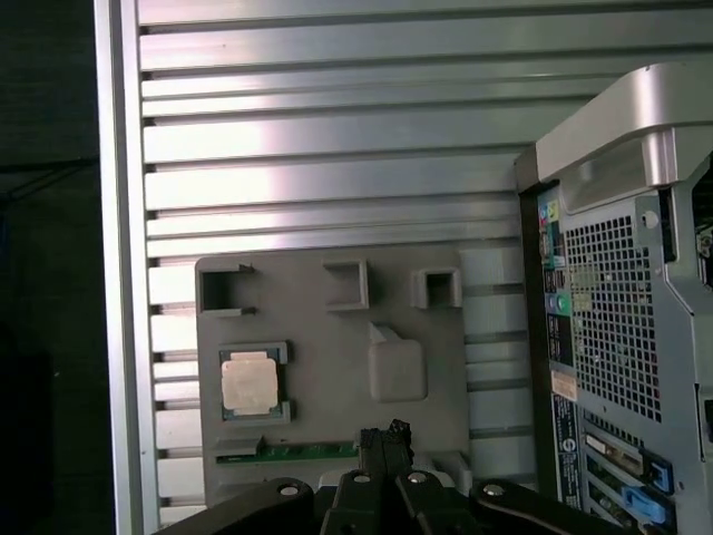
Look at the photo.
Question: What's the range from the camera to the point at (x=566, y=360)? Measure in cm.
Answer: 32.4 cm

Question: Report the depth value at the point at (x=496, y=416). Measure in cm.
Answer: 36.8 cm

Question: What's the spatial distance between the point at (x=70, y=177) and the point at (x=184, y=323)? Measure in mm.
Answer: 1110 mm

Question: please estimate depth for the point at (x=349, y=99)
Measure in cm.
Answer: 37.4 cm

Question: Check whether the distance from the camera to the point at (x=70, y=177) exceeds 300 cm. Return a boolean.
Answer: false

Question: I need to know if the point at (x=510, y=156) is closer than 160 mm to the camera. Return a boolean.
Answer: false

